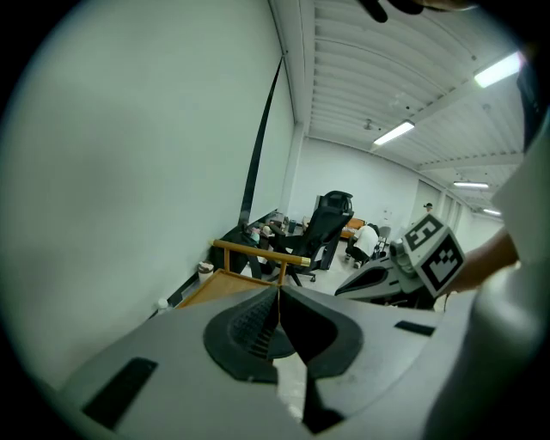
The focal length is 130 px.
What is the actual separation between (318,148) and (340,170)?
93.3 centimetres

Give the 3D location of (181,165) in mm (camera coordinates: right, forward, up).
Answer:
(-387, 429, 226)

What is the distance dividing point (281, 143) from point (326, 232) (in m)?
1.517

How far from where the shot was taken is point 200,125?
0.446 m

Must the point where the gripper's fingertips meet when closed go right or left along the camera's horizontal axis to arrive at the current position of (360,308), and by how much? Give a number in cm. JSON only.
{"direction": "right", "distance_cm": 4.1}

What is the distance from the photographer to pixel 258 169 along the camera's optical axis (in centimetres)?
118.0

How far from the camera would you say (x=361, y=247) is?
6.174ft

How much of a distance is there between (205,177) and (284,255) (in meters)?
0.546

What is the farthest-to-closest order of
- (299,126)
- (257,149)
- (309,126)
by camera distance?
(309,126), (299,126), (257,149)

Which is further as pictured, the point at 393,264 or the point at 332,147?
the point at 332,147

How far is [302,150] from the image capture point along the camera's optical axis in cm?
350.2

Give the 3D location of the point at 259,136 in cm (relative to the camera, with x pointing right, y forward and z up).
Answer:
(-16.7, 108.7, 80.4)

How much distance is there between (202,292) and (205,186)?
0.510 meters

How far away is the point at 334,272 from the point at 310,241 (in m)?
1.076

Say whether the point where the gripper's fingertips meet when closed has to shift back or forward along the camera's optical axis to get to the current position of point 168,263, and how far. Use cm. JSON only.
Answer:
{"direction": "forward", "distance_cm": 33.3}

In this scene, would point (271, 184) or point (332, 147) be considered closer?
point (271, 184)

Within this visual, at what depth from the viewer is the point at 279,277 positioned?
1.555 ft

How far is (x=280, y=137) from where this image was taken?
1.698m

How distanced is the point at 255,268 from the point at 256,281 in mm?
243

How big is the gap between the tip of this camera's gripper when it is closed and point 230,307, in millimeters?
56

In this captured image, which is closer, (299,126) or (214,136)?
(214,136)

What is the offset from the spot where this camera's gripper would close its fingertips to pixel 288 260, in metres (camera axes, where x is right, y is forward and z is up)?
(0.030, 0.341, -0.089)

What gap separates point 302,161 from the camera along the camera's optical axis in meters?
3.554

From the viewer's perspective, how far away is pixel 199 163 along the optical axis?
52.7cm

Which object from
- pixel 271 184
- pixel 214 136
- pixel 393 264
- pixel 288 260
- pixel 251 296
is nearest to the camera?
pixel 251 296

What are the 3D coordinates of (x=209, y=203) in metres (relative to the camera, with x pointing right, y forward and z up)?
(-0.388, 0.680, 0.102)

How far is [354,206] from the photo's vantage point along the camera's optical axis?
3.534m
